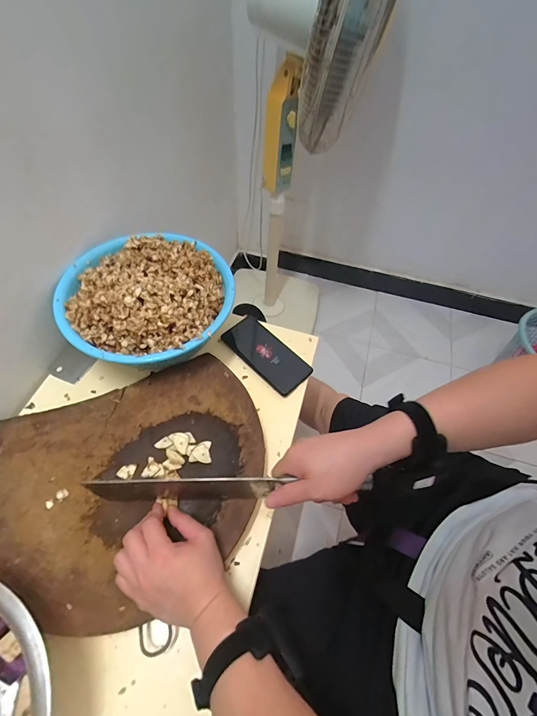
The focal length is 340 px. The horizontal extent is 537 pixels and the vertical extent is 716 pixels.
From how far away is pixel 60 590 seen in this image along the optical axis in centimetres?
37.2

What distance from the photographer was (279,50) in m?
0.719

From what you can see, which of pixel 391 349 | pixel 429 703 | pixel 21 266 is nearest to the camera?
pixel 429 703

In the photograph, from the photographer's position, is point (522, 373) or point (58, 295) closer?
point (522, 373)

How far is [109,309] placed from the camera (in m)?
0.476

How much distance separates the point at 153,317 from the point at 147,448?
179 mm

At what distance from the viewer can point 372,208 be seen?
1.171m

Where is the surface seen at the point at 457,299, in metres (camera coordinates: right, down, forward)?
(0.688, -0.212, 1.235)

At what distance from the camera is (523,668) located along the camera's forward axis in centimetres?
24.8

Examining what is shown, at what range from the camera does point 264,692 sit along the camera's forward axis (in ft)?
0.878

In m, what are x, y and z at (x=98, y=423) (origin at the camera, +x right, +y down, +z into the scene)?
(-0.238, 0.092, 0.477)

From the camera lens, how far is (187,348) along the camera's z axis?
0.470m

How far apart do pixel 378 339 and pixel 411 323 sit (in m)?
0.155

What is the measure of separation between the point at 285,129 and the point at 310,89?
7.55 inches

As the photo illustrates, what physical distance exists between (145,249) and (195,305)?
0.435 ft

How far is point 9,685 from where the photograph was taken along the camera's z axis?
0.352 metres

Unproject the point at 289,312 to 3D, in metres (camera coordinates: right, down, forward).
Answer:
(0.073, -0.160, 1.188)

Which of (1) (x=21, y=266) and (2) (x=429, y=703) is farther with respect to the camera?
(1) (x=21, y=266)

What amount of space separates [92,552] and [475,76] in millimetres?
808

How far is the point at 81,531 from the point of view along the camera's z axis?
1.332 feet

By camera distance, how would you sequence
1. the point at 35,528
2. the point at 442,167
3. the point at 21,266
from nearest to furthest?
the point at 35,528, the point at 21,266, the point at 442,167

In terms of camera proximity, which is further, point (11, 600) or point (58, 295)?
point (58, 295)

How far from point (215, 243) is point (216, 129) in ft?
1.268
